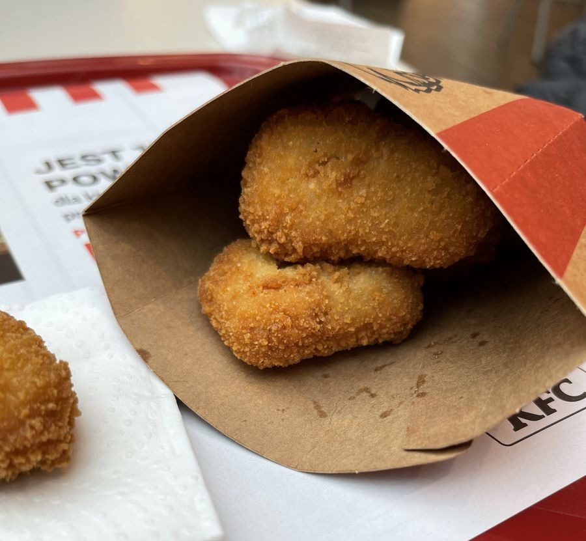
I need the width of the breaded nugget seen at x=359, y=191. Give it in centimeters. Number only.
3.0
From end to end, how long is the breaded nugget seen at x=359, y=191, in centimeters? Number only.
5.2
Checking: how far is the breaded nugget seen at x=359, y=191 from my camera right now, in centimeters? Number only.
19.1
